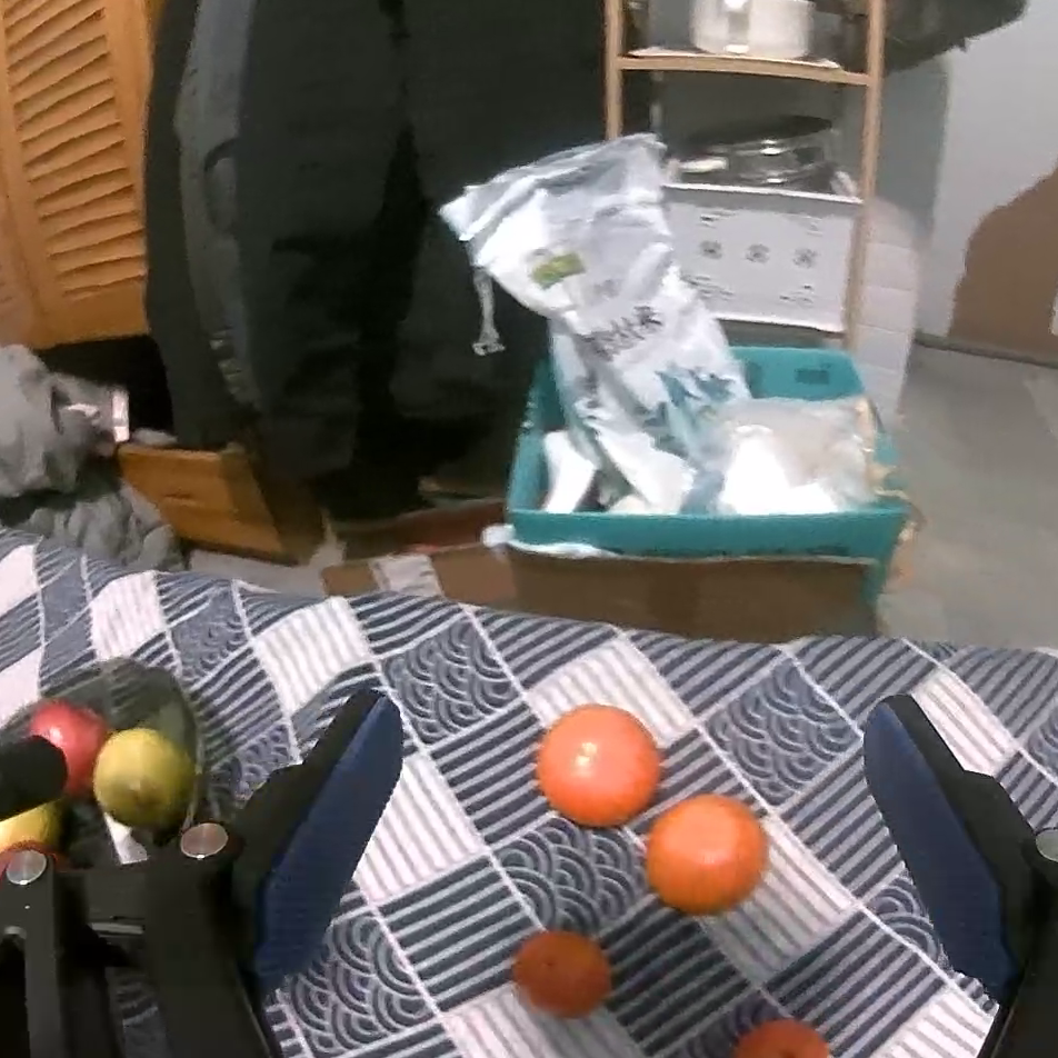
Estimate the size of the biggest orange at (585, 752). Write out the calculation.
Physical size ≈ 6.5 cm
Edge pixels: (555, 722), (641, 809)
Apparent size = √((641 - 555)² + (809 - 722)²) = 122 px
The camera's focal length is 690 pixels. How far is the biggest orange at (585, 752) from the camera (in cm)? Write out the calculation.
Distance = focal length × physical size / apparent size = 690 × 6.5 / 122 = 36.8 cm
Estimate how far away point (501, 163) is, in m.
0.587
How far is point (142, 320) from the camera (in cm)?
72.9
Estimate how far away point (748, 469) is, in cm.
61.1
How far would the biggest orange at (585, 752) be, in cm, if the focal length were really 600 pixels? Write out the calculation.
Distance = focal length × physical size / apparent size = 600 × 6.5 / 122 = 32.0 cm
